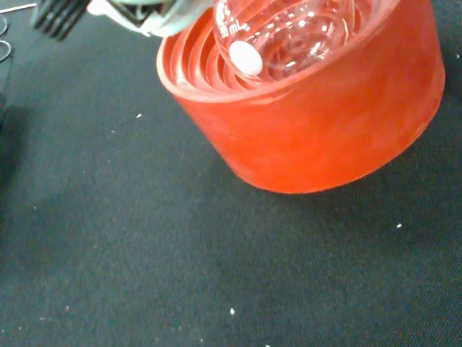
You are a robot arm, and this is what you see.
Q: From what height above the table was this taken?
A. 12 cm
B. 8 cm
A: A.
